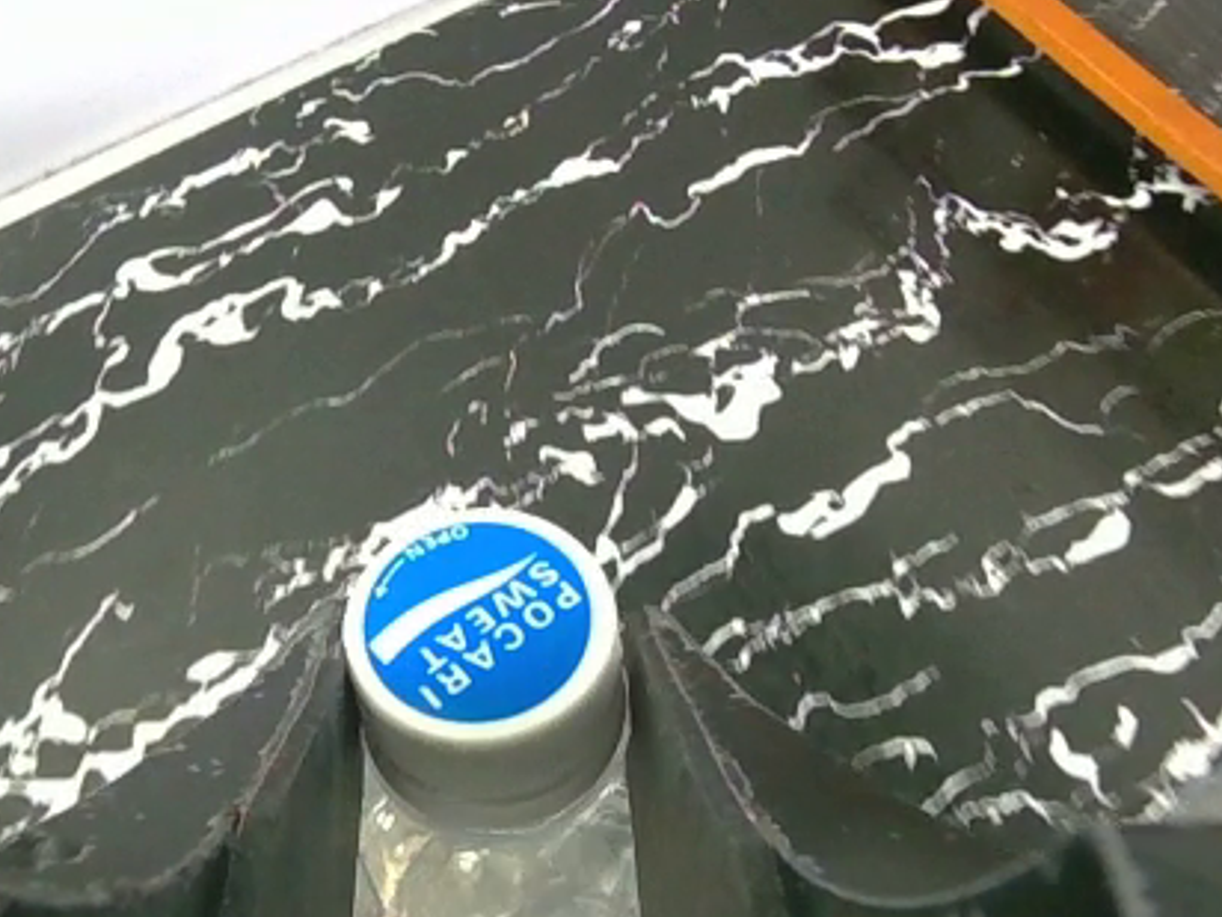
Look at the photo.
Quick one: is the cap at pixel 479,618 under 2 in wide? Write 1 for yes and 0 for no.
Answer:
1
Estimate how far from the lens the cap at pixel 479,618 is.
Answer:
approximately 4.8 in
